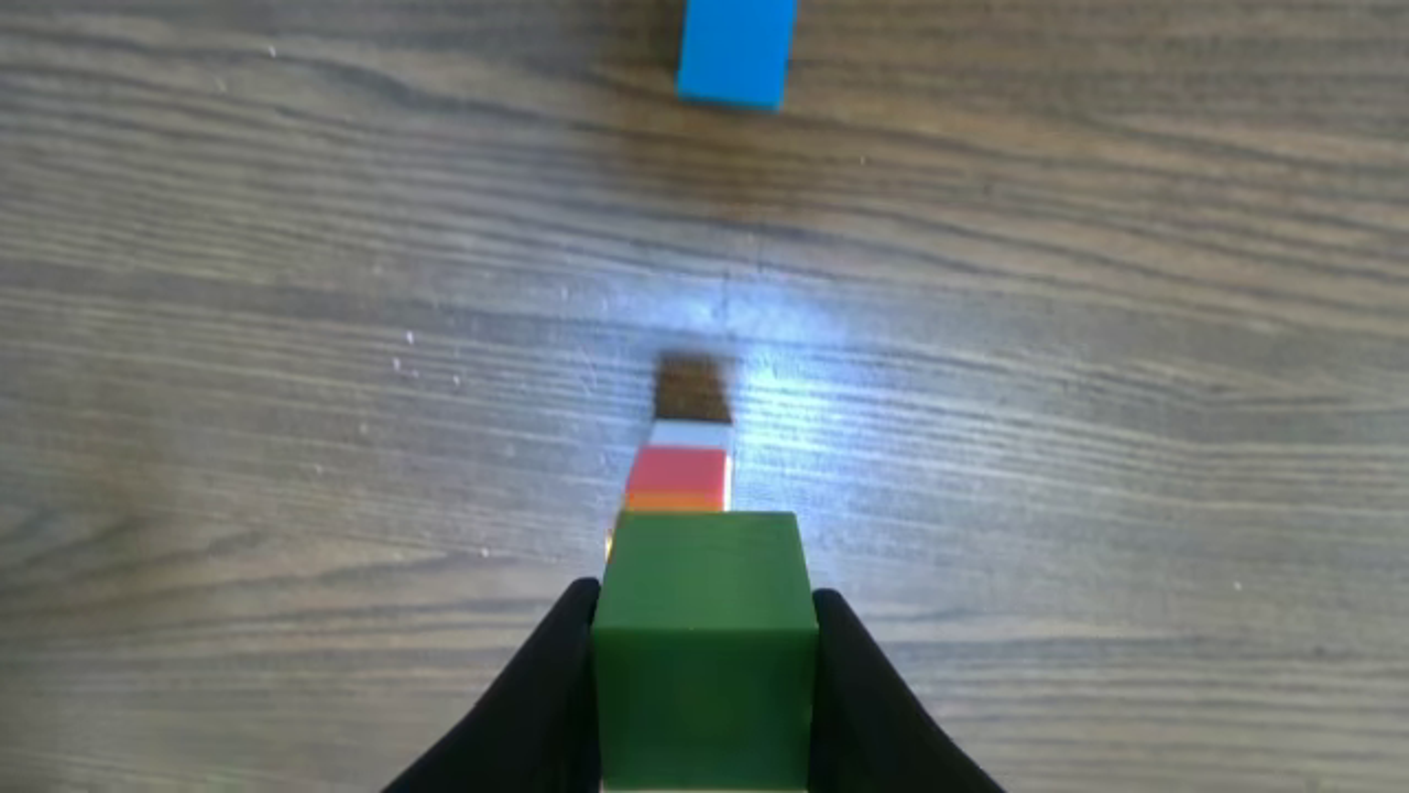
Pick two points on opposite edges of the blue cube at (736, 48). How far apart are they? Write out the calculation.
Real size ~ 2.5 cm
Opposite edges: (682, 42), (787, 55)
Size in pixels = sqrt((787 - 682)**2 + (55 - 42)**2) = 106 px
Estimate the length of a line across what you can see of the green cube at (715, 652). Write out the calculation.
Real size ~ 2.5 cm
Opposite edges: (595, 652), (815, 652)
Size in pixels = 815 - 595 = 220 px
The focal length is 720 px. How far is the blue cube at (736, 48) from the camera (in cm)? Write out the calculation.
Depth = focal length * real size / size in pixels = 720 * 2.5 / 106 = 17.0 cm
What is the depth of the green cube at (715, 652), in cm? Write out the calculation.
Depth = focal length * real size / size in pixels = 720 * 2.5 / 220 = 8.2 cm
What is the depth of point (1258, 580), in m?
0.241
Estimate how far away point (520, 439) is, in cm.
24.1
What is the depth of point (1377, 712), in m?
0.256
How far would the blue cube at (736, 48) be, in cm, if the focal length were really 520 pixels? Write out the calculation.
Depth = focal length * real size / size in pixels = 520 * 2.5 / 106 = 12.3 cm
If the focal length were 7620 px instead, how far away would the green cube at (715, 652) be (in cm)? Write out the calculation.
Depth = focal length * real size / size in pixels = 7620 * 2.5 / 220 = 86.6 cm
